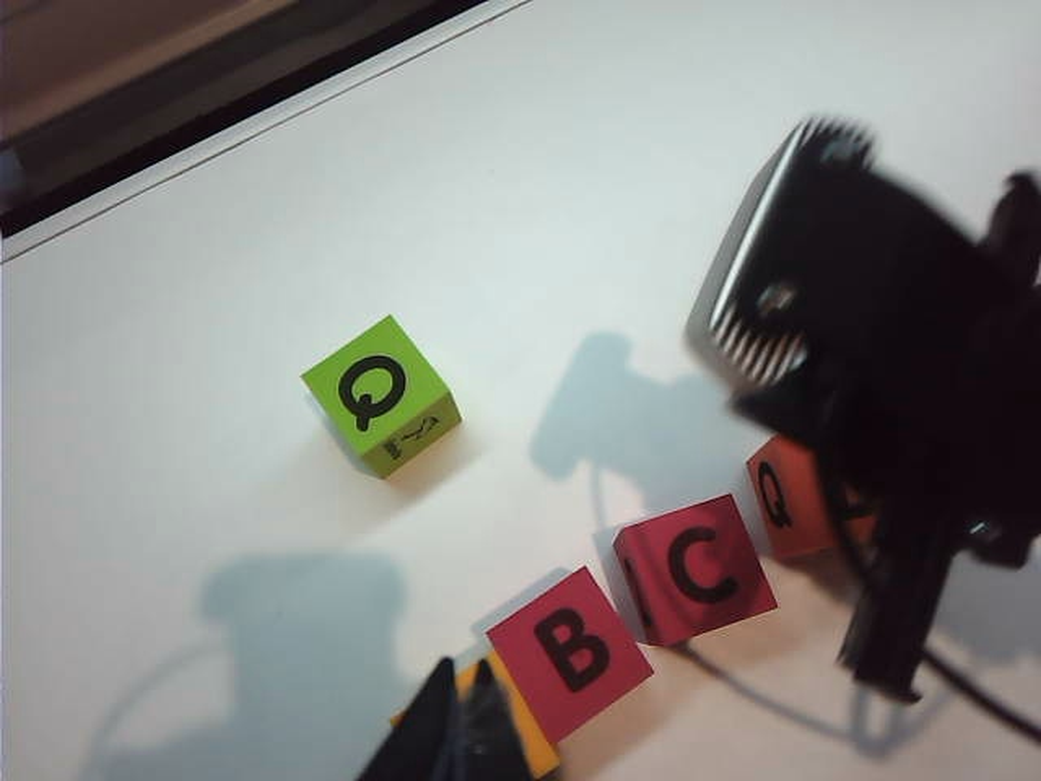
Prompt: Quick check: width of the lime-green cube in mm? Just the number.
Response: 51

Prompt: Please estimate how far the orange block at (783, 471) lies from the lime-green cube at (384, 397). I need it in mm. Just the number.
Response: 184

